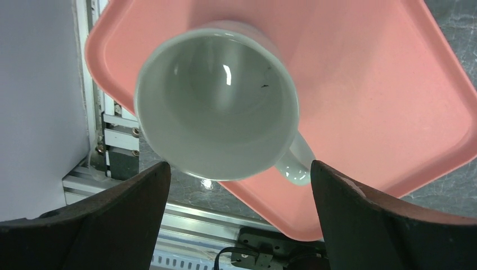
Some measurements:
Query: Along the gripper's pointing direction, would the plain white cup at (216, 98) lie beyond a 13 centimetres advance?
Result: Nope
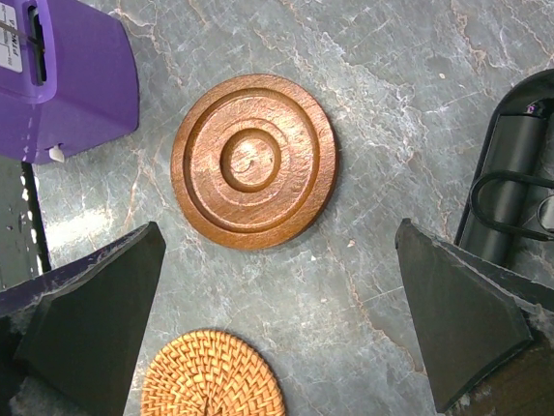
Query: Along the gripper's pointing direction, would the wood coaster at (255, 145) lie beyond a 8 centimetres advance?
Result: Yep
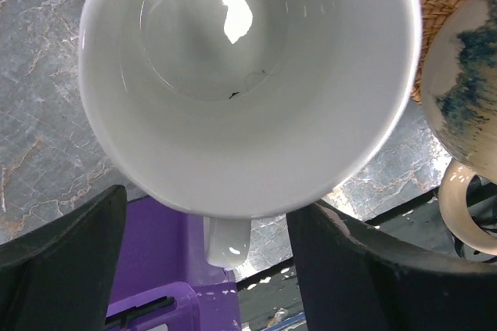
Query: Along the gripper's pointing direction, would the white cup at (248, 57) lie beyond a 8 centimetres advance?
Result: Nope
